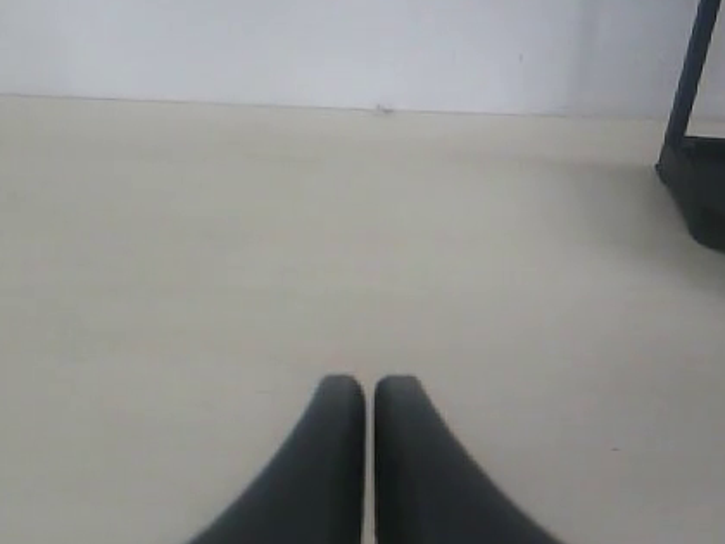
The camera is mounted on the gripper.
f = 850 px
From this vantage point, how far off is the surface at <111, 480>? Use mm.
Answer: 278
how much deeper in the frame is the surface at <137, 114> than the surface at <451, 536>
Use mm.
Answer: 449
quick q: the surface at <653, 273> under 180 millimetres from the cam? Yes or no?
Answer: no
